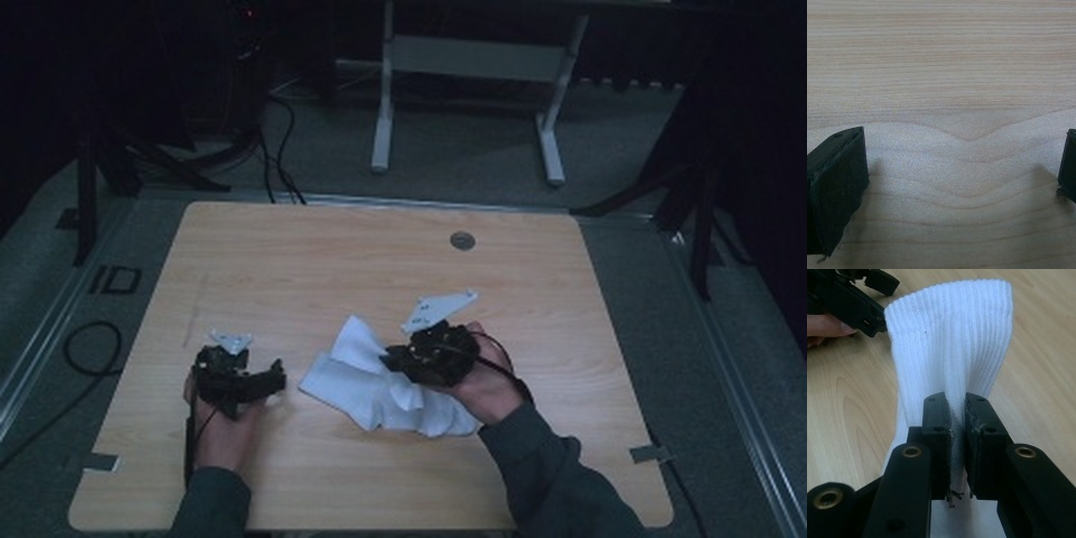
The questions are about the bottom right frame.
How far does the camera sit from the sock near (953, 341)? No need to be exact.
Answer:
11 centimeters
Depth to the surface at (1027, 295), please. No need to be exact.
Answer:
33 centimeters
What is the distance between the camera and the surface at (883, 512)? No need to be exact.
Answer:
5 centimeters
